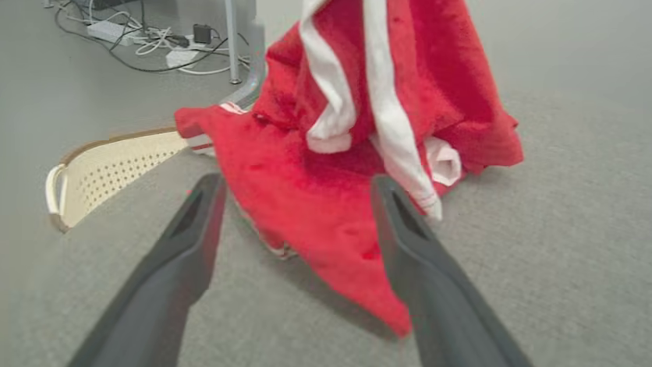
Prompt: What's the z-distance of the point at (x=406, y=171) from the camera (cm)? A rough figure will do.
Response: 19 centimeters, roughly.

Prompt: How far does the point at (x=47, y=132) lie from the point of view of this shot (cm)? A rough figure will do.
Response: It's 100 centimeters away.

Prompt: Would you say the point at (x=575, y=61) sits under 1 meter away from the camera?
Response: yes

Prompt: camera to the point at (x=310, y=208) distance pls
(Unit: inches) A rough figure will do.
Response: About 8 inches.

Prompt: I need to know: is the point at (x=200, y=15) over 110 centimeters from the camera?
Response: yes

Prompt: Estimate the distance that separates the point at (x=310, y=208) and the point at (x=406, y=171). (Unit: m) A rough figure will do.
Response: The distance is about 0.05 meters.

